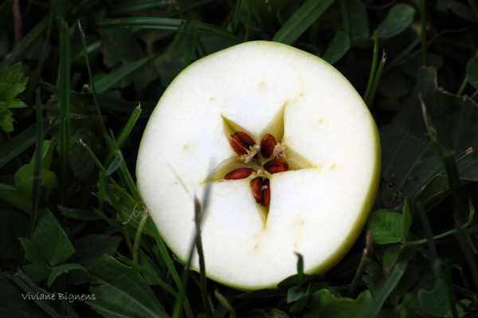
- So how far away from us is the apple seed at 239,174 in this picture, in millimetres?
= 226
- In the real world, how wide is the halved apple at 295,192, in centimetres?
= 6.9
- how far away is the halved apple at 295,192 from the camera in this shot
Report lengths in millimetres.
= 214
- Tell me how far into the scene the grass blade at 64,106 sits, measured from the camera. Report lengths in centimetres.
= 22.9
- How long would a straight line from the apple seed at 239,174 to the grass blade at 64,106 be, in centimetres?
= 5.7
